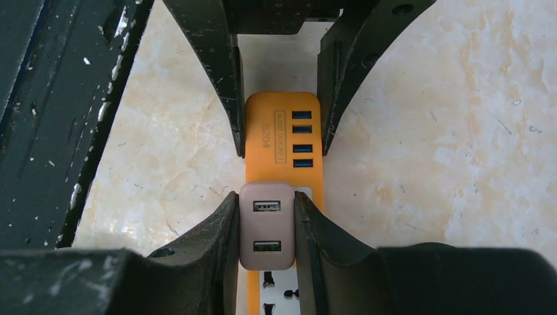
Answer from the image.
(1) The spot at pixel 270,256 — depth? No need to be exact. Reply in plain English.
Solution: From the viewpoint of this photo, the spot at pixel 270,256 is 0.13 m away.
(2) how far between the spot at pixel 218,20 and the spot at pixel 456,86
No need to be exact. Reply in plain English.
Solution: The distance from the spot at pixel 218,20 to the spot at pixel 456,86 is 0.20 m.
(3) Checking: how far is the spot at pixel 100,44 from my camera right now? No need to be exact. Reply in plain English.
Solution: In this image, the depth of the spot at pixel 100,44 is roughly 0.21 m.
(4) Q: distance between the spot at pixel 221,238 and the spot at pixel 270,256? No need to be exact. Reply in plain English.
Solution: The spot at pixel 221,238 and the spot at pixel 270,256 are 0.05 m apart.
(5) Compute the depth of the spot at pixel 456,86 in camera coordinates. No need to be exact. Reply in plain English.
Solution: The camera is separated from the spot at pixel 456,86 by 0.22 m.
